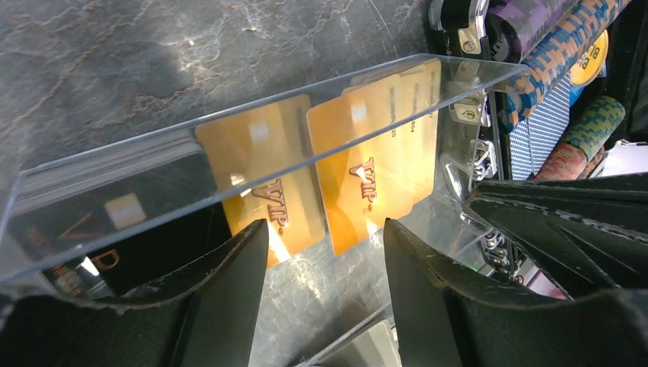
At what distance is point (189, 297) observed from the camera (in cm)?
6.7

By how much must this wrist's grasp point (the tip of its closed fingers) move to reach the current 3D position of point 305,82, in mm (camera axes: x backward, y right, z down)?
(-5, -9, -66)

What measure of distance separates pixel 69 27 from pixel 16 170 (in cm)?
4.8

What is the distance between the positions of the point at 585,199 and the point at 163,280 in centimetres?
15.4

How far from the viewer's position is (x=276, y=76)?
145 millimetres

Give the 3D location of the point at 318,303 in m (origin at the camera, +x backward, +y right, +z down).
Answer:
(-0.229, -0.008, 0.082)

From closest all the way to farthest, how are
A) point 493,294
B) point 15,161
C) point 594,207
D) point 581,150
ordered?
point 493,294
point 15,161
point 594,207
point 581,150

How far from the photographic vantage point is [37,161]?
0.108m

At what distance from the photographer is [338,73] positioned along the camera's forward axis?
0.537ft

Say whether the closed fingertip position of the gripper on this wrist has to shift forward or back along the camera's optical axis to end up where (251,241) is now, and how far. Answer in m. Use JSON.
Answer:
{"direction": "back", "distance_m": 0.036}

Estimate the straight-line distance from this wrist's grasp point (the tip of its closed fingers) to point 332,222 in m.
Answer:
0.024

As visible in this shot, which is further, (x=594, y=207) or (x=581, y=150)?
(x=581, y=150)

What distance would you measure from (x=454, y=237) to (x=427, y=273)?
0.248m

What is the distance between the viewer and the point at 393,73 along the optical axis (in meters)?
0.167

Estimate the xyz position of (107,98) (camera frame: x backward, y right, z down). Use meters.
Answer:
(-0.112, -0.076, -0.030)

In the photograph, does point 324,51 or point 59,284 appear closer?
point 59,284

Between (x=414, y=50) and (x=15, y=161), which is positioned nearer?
(x=15, y=161)

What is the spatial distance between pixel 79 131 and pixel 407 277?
0.390 feet

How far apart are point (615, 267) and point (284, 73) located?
15.9cm

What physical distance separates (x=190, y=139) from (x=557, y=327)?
12.2 cm

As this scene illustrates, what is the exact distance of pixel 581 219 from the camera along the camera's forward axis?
0.127 meters

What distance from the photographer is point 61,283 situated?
4.56 inches

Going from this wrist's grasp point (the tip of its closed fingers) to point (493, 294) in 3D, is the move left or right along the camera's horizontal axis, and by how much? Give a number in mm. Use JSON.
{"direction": "right", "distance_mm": 35}

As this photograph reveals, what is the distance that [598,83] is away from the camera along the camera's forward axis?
31.9cm

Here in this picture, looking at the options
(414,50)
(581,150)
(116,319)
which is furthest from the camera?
(581,150)

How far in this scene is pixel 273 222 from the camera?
0.169 metres

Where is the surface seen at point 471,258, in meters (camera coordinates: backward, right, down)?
(-0.362, 0.156, 0.081)
